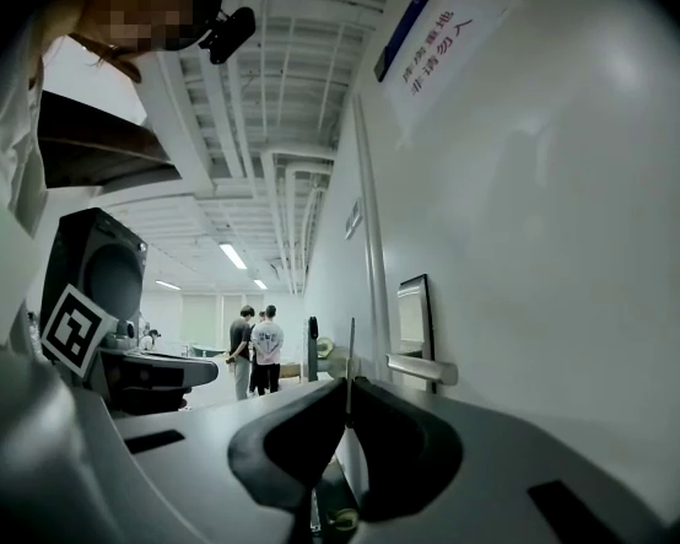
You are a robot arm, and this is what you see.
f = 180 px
Prompt: Camera distance of the point at (221, 178)?
[a] 501.6 centimetres [b] 331.7 centimetres [c] 219.3 centimetres [d] 145.0 centimetres
Response: d

Prompt: Camera distance of the point at (360, 141)?
[a] 186.6 centimetres [b] 32.8 centimetres [c] 58.6 centimetres [d] 104.6 centimetres
Response: c

Prompt: Camera distance of the point at (447, 296)?
[a] 21.8 centimetres [b] 10.1 centimetres
Response: a

Prompt: Camera distance of the point at (258, 190)?
[a] 323.1 centimetres [b] 168.2 centimetres
Response: b

Prompt: Camera distance of the point at (485, 283)?
[a] 7.8 centimetres [b] 16.4 centimetres [c] 34.3 centimetres
Response: b

Prompt: Camera distance of the point at (454, 160)?
[a] 20.2 centimetres [b] 74.1 centimetres [c] 38.7 centimetres
Response: a

Prompt: Length of the straight line joining the point at (485, 283) and the point at (221, 178)?
[a] 196.6 centimetres [b] 288.4 centimetres [c] 620.7 centimetres [d] 423.1 centimetres
Response: a

